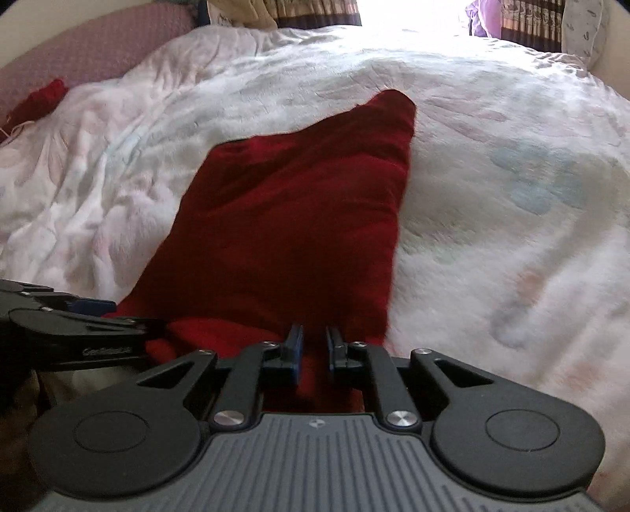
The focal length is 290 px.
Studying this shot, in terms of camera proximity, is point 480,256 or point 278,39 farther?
point 278,39

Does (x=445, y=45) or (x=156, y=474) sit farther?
(x=445, y=45)

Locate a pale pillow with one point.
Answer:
(582,28)

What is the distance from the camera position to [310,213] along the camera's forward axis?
0.654ft

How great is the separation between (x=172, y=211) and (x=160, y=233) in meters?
0.047

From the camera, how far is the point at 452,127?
12.96 inches

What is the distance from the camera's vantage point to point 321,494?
0.038 meters

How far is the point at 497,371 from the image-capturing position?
13.7cm

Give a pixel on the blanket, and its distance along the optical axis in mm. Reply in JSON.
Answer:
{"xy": [491, 196], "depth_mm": 243}

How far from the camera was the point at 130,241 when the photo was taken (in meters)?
0.253

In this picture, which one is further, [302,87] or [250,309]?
[302,87]

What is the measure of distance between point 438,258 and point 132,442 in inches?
8.37

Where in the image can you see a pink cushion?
[98, 47]

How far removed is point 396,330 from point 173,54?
1191mm

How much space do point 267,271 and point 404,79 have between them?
50.2cm

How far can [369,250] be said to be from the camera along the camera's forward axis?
0.180 m

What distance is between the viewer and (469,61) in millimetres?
573

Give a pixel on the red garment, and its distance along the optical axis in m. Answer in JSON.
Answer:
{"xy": [295, 220], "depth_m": 0.193}

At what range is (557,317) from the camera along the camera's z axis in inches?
5.88

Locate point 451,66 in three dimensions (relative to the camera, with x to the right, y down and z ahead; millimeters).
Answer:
(318, -485, 532)

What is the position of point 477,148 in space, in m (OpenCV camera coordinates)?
(0.188, -0.142, 0.294)
